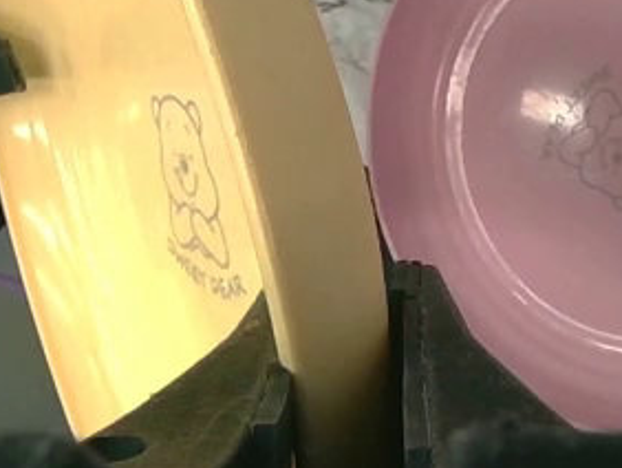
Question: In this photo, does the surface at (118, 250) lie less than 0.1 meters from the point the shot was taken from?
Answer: No.

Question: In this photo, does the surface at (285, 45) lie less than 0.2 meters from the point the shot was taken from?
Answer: Yes.

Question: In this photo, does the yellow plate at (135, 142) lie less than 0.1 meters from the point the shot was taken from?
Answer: No.

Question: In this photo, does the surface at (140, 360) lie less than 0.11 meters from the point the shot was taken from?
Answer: No.

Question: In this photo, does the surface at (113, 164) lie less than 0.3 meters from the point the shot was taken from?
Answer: Yes.

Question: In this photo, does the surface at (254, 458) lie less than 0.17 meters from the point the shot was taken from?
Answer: Yes.

